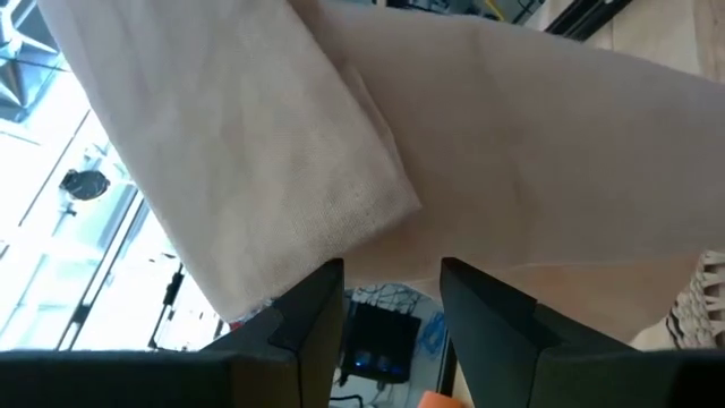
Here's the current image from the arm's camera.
> Need depth of pixel x=437, y=251 from the camera.
about 133 millimeters
> Pixel x=39, y=232 from pixel x=144, y=32, distance?
about 3867 millimeters
> How far does the camera sit from pixel x=370, y=306?
about 2611 millimeters
> Find the depth of pixel x=246, y=91.
about 120 millimeters
> depth check: pixel x=39, y=232 vs pixel x=144, y=32, which is farther
pixel x=39, y=232
> Measure pixel x=437, y=251 to pixel x=370, y=306, straight line.
about 2572 millimeters
> Pixel x=33, y=271 is how far from the camera?
about 2976 millimeters
> Estimate how far from the lens pixel x=564, y=237 is.
about 143 millimeters
